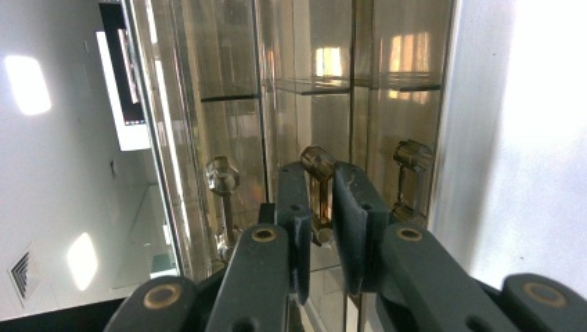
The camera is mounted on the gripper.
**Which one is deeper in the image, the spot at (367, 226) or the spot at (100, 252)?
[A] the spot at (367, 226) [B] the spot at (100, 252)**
B

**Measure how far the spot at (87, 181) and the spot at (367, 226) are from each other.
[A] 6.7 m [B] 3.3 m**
B

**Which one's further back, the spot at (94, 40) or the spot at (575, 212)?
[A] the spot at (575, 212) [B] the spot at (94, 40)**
B

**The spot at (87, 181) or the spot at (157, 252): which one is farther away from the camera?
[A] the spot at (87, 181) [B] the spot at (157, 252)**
B

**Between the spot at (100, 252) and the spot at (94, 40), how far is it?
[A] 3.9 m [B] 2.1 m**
B

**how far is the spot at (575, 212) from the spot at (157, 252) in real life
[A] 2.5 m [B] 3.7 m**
B

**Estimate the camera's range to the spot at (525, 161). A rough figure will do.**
0.1 m.

